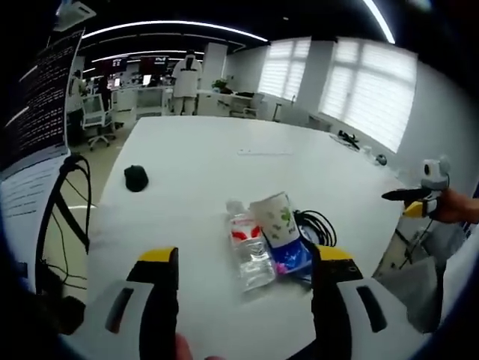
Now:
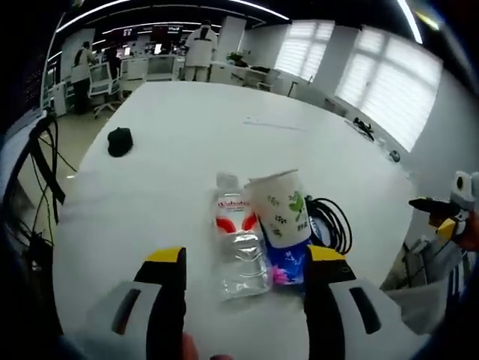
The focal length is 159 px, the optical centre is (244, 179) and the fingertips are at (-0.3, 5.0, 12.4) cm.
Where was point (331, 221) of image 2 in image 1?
[318, 227]
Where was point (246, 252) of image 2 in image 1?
[254, 253]
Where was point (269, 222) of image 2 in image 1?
[269, 230]
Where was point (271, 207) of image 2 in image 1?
[269, 219]
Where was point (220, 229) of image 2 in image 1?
[235, 239]
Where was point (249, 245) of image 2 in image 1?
[257, 248]
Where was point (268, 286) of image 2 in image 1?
[273, 277]
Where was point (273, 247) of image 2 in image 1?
[273, 247]
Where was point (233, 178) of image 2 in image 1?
[239, 204]
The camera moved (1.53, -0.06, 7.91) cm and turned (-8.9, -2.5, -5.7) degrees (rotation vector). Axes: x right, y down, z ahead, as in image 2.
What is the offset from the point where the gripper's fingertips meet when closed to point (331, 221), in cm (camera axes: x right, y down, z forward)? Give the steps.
Match in image 1: (318, 227)
Lens distortion: too large to triangulate
Depth by eye ≈ 25.1 cm
Right of the camera ≈ 16.0 cm
Down from the camera ≈ 7.8 cm
Offset = (right, down, depth) − fingertips = (16.0, 7.8, 25.1) − (-0.3, 5.0, 12.4) = (16.3, 2.8, 12.7) cm
If I closed now, would that point be between the fingertips? no
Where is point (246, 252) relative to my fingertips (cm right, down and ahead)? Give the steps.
Match in image 1: (254, 253)
Lens distortion: too large to triangulate
Depth by eye ≈ 16.1 cm
Right of the camera ≈ 0.2 cm
Down from the camera ≈ 8.0 cm
Offset = (right, down, depth) − fingertips = (0.2, 8.0, 16.1) − (-0.3, 5.0, 12.4) = (0.5, 3.0, 3.7) cm
If I closed now, would that point be between the fingertips? no
